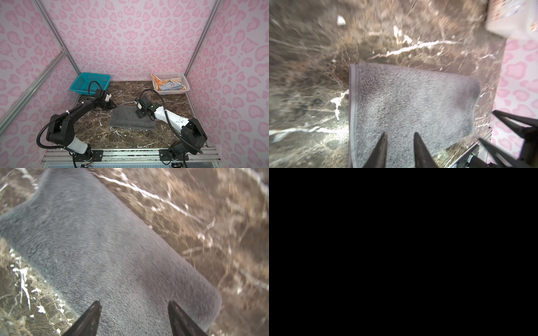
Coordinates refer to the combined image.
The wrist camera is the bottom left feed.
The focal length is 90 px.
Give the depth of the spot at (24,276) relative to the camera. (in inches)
7.8 in
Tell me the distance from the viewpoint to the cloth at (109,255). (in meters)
0.181 m
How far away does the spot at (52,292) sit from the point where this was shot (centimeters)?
19.6 cm
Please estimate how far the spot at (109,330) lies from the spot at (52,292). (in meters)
0.139 m
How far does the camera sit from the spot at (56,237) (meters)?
0.179 m
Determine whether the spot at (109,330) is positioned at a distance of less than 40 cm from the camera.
yes
